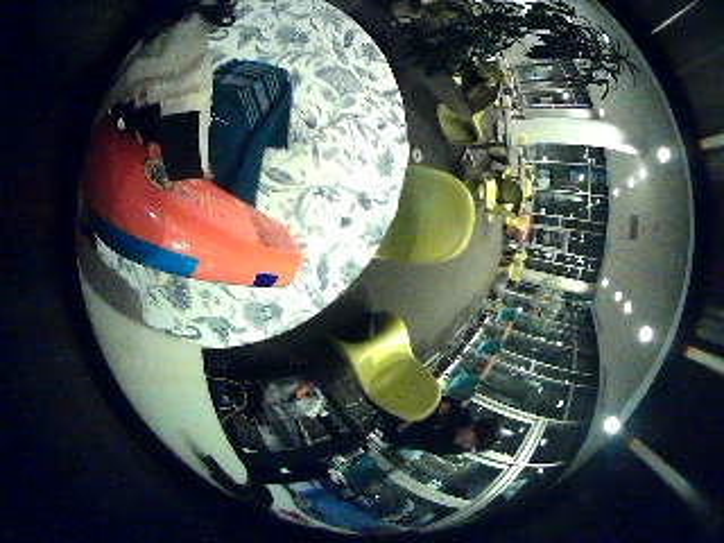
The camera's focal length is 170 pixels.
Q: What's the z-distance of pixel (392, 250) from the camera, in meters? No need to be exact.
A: 0.84m
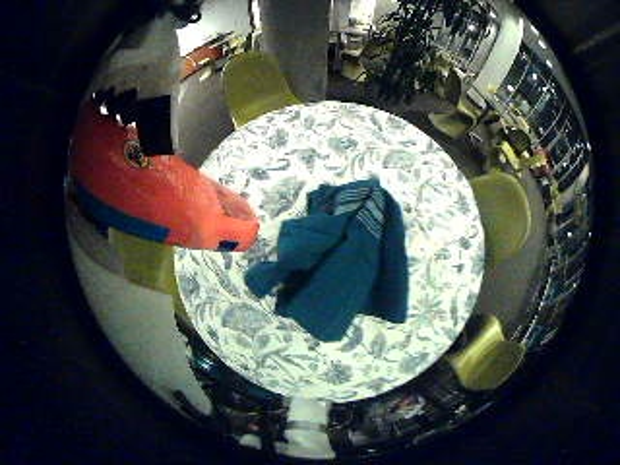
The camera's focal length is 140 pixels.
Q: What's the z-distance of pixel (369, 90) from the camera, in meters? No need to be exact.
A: 1.46m
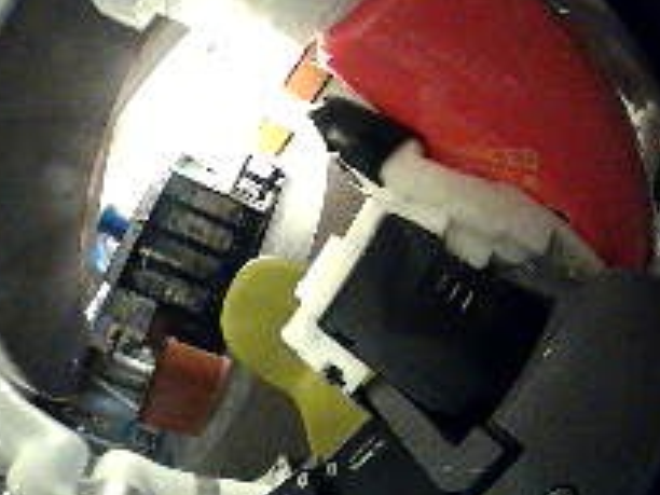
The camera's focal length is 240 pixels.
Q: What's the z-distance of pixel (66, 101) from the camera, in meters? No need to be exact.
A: 0.94m
